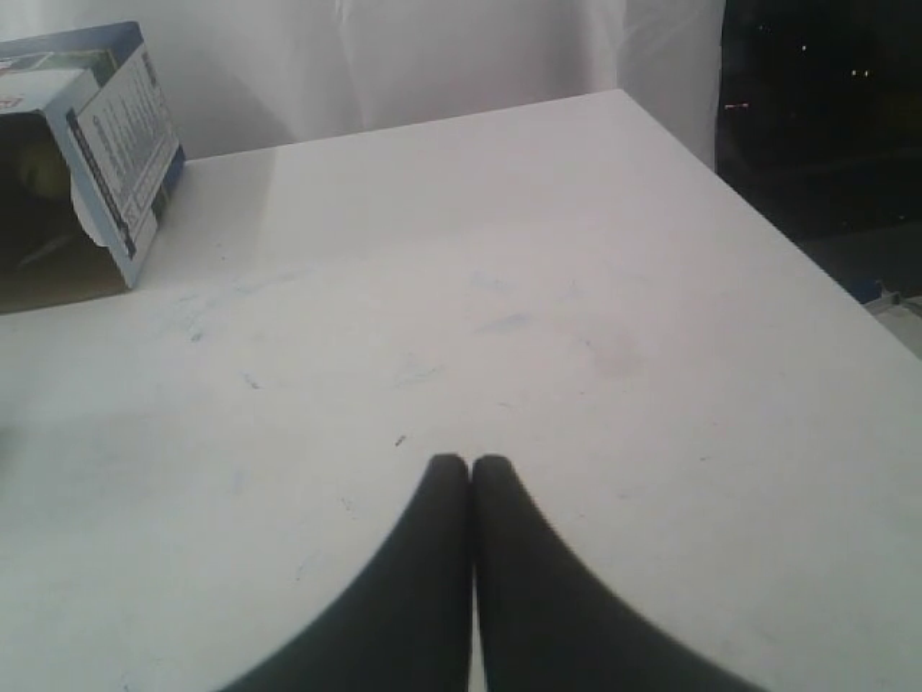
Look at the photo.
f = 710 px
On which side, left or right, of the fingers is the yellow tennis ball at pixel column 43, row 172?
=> left
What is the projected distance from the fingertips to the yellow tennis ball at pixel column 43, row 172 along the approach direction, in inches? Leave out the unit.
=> 13.7
